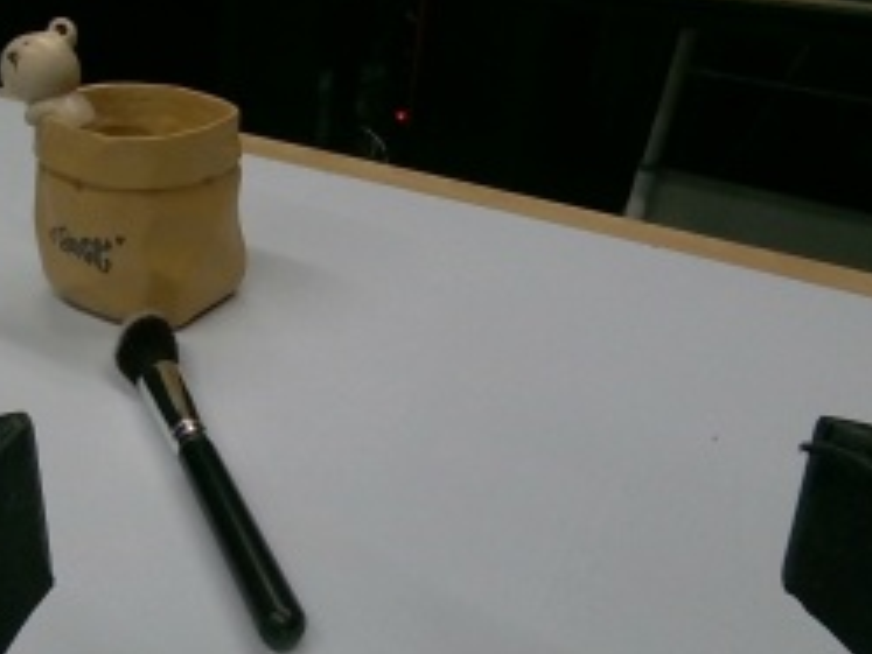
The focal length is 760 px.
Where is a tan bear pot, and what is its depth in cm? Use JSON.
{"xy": [138, 173], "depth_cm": 26.3}
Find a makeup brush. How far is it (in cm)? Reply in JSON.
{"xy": [148, 361], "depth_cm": 26.0}
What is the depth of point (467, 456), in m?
0.245
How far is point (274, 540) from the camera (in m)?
0.210
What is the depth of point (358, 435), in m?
0.251
